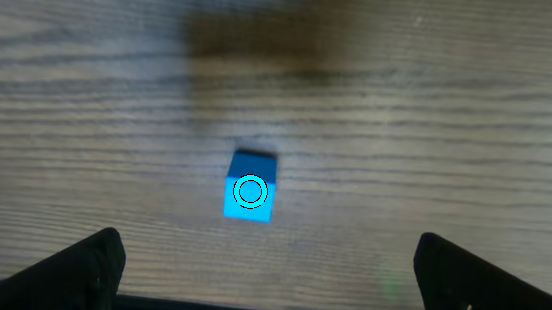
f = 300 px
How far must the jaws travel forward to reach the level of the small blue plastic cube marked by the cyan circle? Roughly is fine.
Looking down the gripper's axis, the fingertips are behind the small blue plastic cube marked by the cyan circle by 6 cm.

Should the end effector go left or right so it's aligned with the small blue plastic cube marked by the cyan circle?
Measured against the claw, the small blue plastic cube marked by the cyan circle lies left.

